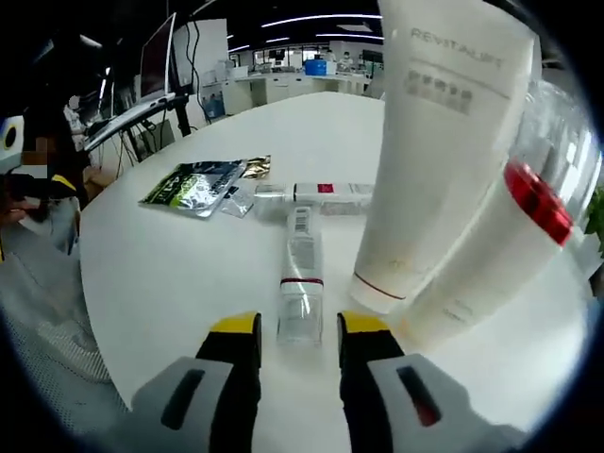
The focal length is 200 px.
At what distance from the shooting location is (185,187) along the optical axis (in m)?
0.247

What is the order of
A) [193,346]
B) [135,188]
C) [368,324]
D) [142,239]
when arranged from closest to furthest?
[368,324]
[193,346]
[142,239]
[135,188]

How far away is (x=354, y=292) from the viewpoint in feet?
0.426

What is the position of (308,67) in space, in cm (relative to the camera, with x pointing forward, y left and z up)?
(199.7, -11.0, 208.8)

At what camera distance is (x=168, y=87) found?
316 mm

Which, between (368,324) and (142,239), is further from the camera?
(142,239)

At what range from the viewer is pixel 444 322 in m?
0.081

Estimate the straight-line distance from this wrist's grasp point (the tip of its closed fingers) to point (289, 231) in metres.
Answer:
0.060

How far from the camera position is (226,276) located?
0.508 ft

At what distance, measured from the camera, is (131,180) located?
0.298 m

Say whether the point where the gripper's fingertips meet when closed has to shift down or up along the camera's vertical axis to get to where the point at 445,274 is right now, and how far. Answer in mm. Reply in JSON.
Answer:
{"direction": "up", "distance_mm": 31}

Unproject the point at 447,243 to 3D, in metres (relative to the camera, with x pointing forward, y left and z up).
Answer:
(0.068, -0.064, -0.008)

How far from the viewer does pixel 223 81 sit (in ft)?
8.600

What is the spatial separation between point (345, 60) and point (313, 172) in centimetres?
570.9

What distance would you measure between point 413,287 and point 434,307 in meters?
0.018

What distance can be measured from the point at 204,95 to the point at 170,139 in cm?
224.7

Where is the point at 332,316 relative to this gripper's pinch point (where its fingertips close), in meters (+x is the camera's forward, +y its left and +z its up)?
(0.003, -0.012, -0.010)

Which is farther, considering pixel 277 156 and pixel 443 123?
pixel 277 156

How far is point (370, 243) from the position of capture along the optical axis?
9.7 centimetres

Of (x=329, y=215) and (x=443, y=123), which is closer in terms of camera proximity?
(x=443, y=123)

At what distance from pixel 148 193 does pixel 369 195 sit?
32.1 cm

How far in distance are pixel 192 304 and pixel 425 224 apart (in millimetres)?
166

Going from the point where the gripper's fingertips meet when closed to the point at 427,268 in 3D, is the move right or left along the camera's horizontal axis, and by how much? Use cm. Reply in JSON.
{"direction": "right", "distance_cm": 5.3}

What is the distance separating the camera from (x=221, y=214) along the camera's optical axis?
0.209 metres

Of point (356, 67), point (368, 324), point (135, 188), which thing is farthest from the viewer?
point (356, 67)

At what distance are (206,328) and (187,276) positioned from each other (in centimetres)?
5.5

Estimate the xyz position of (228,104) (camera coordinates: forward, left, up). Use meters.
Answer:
(2.926, 1.276, 2.196)
